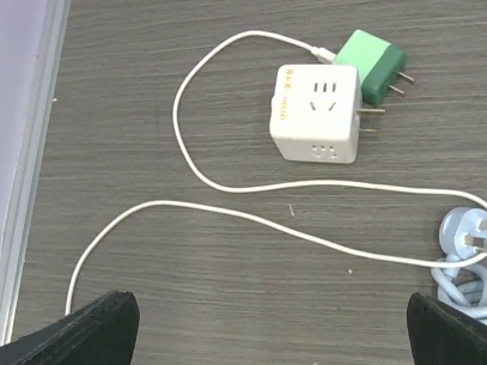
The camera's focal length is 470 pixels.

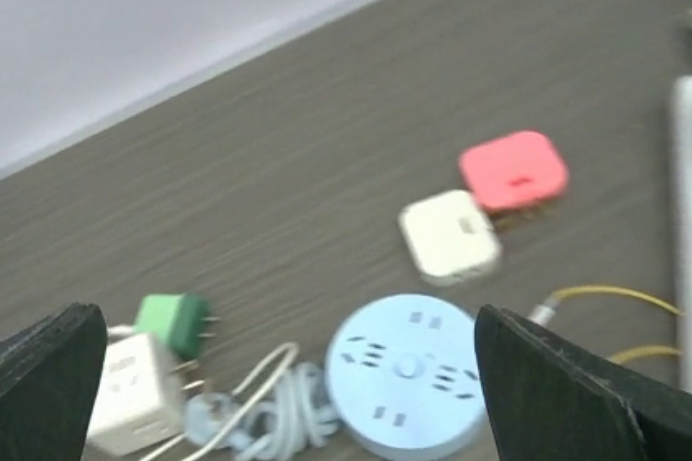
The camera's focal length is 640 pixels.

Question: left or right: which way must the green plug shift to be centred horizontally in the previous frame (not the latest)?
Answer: left

